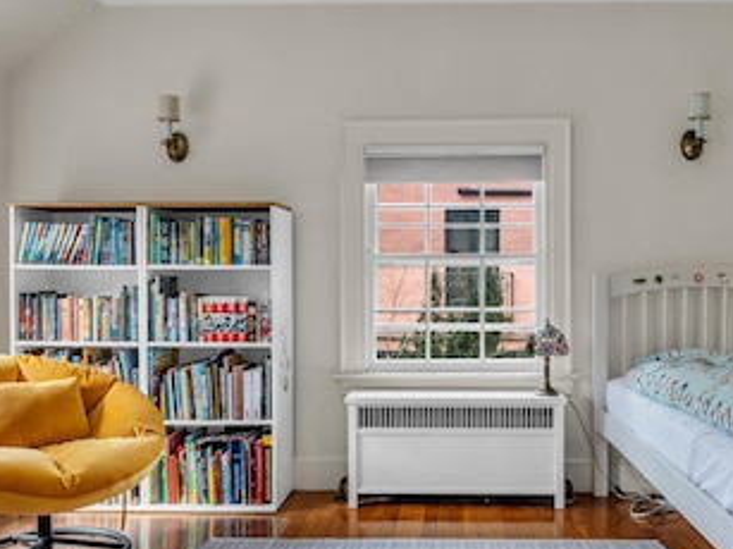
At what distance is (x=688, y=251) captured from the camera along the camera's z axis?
11.8 feet

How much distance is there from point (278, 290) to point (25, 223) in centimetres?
124

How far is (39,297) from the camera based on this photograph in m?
3.69

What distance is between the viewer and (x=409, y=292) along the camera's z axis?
3925 mm

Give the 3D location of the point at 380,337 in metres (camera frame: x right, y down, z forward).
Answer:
(0.09, 0.33, 3.92)

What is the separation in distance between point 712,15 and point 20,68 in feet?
11.2

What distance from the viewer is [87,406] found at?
3191mm

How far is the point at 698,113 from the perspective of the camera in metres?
3.43

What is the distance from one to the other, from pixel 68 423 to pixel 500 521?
1796mm

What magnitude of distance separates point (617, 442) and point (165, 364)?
210 centimetres

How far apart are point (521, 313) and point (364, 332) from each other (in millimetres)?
804

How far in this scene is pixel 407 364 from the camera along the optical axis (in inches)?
149

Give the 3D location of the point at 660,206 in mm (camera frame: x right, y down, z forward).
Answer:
(1441, -332, 3614)

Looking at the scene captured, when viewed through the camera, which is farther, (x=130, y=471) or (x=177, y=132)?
(x=177, y=132)

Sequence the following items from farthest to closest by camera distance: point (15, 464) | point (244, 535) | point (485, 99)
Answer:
point (485, 99) > point (244, 535) > point (15, 464)

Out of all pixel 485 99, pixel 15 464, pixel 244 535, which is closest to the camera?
pixel 15 464

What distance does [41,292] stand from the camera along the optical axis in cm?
379

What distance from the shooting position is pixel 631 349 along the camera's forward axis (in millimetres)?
3592

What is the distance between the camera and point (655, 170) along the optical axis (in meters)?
3.62

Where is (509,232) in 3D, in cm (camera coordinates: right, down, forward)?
(74, -21, 384)

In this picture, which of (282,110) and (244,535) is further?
(282,110)

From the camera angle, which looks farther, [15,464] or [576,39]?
[576,39]

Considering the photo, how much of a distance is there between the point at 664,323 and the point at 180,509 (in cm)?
242
